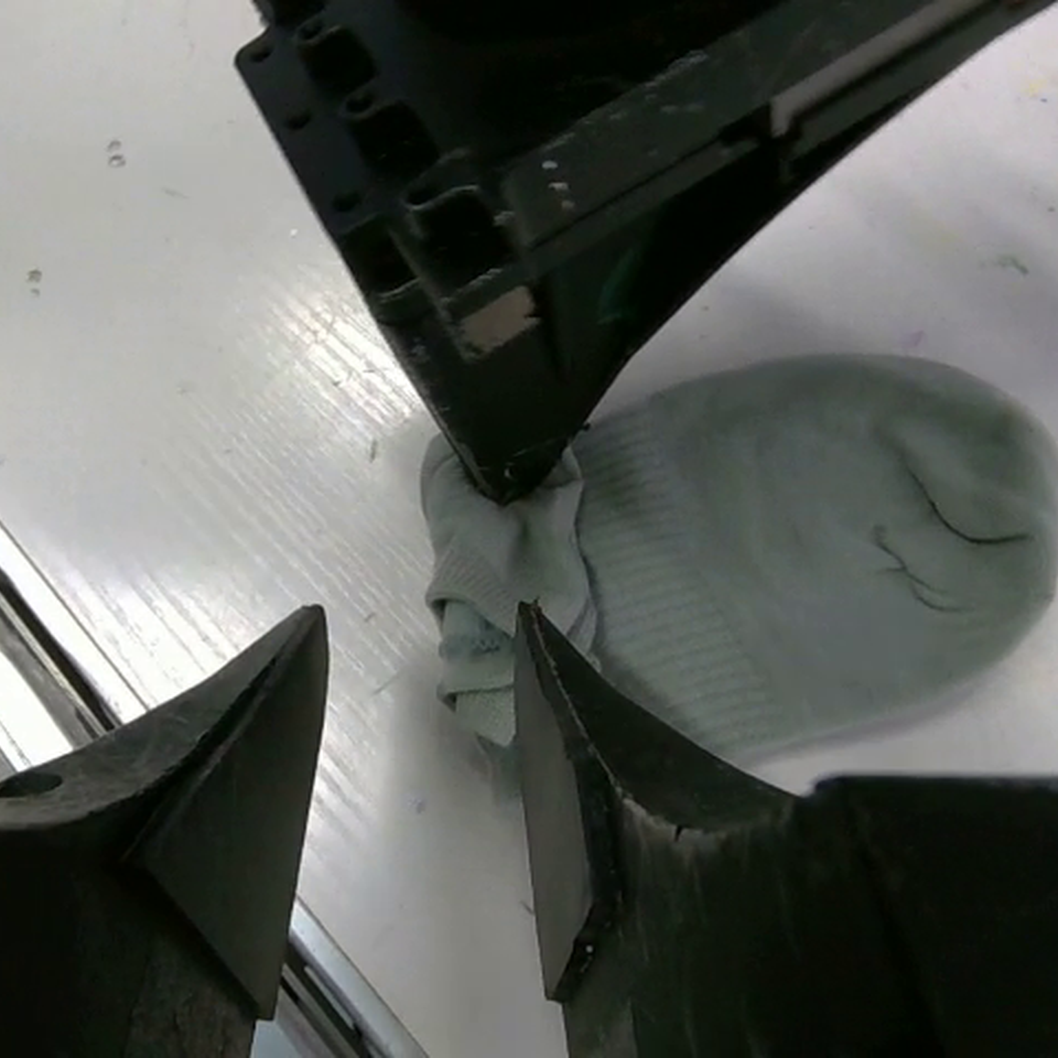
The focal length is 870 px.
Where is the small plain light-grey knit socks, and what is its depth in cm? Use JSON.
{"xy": [783, 552], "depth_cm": 18.3}
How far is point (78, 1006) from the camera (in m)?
0.061
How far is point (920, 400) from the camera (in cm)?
18.0
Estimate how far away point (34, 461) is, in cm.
21.0
